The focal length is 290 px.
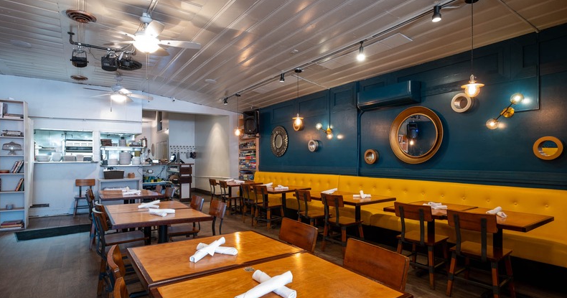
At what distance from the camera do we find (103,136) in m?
8.51

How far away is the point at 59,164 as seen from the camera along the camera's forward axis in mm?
7697

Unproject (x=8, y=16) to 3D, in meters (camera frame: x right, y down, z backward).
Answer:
(-3.94, -1.89, -4.11)

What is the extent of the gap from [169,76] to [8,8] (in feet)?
10.6

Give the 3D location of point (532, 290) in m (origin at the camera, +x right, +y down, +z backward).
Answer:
(2.81, 1.59, -3.22)

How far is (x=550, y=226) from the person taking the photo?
11.4ft

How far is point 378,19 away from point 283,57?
1964 mm

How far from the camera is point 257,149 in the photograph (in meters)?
9.53

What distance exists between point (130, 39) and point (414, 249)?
554 cm

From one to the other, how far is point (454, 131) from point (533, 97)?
107 centimetres

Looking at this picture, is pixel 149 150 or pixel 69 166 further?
pixel 149 150

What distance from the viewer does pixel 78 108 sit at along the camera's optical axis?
789 centimetres

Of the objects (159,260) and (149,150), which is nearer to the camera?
(159,260)

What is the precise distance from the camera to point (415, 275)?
3639mm

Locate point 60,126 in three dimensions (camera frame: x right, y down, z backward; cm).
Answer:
(-596, -59, -767)

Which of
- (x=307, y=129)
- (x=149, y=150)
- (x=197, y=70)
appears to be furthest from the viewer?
(x=149, y=150)

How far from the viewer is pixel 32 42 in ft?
16.7

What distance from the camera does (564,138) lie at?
3.53 m

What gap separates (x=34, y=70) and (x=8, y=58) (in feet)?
2.55

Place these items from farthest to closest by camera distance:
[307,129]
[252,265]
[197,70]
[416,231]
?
1. [307,129]
2. [197,70]
3. [416,231]
4. [252,265]

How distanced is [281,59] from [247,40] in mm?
898

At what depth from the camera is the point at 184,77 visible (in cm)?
692

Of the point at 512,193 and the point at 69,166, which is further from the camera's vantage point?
the point at 69,166
